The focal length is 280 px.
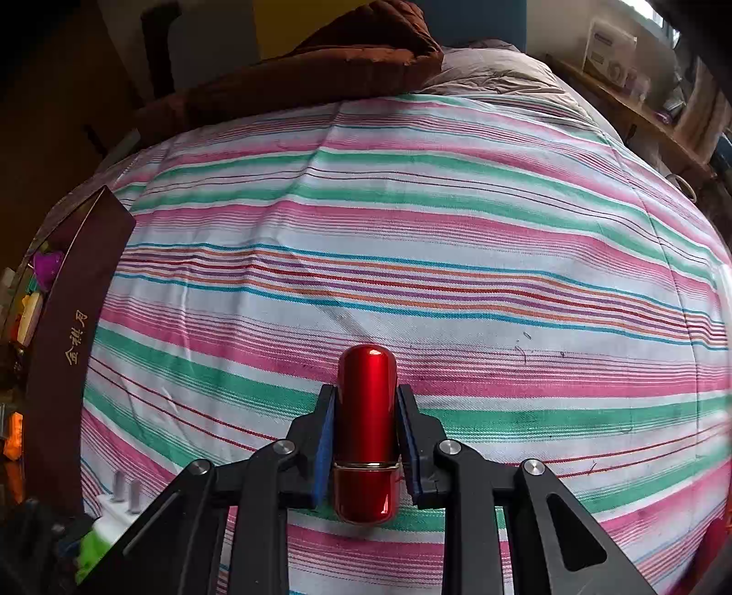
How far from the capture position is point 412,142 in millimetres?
218

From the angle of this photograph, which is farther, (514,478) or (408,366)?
(408,366)

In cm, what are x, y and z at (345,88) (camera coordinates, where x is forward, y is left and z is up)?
(23.0, 2.1, 25.7)

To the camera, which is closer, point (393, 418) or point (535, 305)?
point (393, 418)

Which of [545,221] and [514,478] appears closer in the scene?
[514,478]

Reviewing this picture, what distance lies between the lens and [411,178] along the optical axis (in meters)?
0.196

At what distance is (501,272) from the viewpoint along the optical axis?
15.7cm

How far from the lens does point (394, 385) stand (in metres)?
0.116

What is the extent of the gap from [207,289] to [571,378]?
0.237m

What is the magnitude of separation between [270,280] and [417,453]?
136 mm

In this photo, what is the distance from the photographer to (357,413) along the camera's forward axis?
105 mm

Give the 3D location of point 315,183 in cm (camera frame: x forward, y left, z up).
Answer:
(20.4, 3.9, 11.1)

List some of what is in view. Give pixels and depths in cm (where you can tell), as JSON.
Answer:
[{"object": "dark brown box", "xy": [69, 329]}, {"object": "glossy red lipstick tube", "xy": [366, 430], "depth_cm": 10.2}]

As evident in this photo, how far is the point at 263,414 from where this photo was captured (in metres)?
0.137

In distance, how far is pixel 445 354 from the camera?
0.141 metres

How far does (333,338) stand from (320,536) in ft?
0.346

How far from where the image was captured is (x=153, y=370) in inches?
6.02

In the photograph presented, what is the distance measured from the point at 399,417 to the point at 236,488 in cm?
6.4
